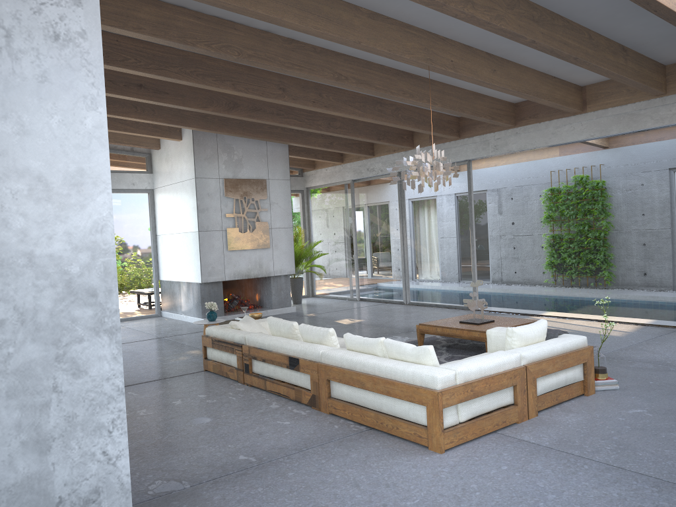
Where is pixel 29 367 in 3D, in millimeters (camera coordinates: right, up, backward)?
(-858, -317, -1628)

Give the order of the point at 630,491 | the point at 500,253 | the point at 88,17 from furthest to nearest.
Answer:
the point at 500,253, the point at 630,491, the point at 88,17

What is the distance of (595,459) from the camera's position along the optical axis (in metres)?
3.70

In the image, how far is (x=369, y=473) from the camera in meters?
3.66

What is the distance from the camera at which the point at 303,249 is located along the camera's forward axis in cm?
1299

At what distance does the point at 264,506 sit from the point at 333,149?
9.15 metres

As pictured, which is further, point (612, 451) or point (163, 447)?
point (163, 447)

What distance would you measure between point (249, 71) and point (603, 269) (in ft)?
29.5

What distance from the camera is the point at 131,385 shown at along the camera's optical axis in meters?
6.36

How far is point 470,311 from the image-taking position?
1055 centimetres

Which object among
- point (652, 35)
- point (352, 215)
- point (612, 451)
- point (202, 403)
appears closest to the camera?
point (612, 451)

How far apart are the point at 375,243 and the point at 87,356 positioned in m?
11.2

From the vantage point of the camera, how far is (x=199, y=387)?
607 centimetres

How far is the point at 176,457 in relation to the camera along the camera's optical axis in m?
4.12

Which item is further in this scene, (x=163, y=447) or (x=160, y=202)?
(x=160, y=202)

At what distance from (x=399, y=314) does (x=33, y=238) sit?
935 cm

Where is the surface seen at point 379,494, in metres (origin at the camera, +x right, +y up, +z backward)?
(0.24, -1.38, -3.36)

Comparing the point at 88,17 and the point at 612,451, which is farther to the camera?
the point at 612,451

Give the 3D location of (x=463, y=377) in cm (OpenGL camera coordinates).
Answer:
(88, -87, -411)

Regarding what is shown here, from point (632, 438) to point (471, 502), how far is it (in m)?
1.54

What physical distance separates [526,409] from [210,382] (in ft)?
10.9

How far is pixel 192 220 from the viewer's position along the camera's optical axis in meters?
10.8

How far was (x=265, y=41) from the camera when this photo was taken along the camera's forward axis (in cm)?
674
